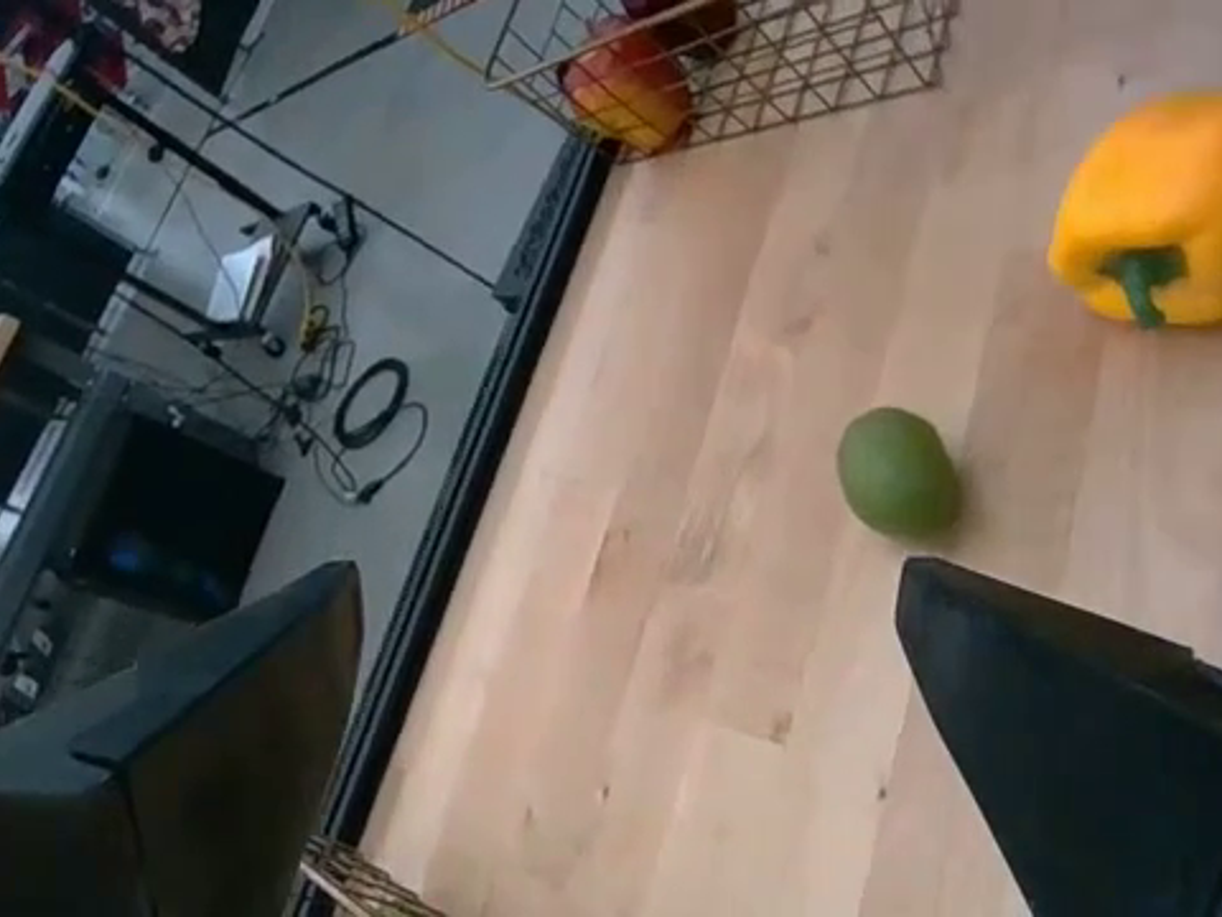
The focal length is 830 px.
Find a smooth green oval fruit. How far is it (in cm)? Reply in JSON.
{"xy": [897, 475], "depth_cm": 34.0}
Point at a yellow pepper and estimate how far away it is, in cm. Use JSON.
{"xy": [1182, 220], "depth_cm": 28.4}
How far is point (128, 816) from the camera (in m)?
0.060
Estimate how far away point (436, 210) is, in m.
2.695
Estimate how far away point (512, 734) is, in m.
0.467
